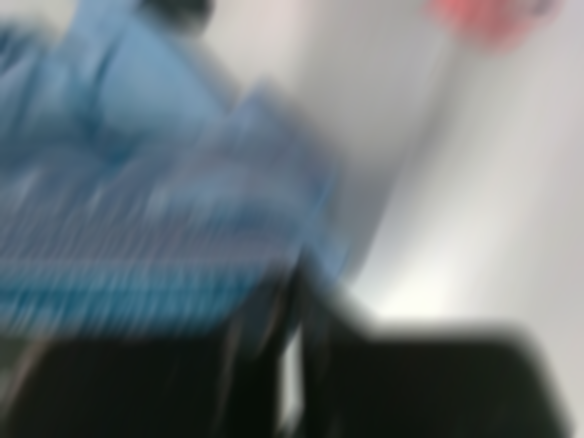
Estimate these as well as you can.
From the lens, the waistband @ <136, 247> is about 155mm away.
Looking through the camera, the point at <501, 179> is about 201mm away.
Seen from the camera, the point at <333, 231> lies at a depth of 244mm.
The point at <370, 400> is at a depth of 31mm.
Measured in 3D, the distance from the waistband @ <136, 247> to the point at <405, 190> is 155mm.
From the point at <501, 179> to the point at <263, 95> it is 149mm.
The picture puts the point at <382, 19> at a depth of 197mm.
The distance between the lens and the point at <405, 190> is 220mm.
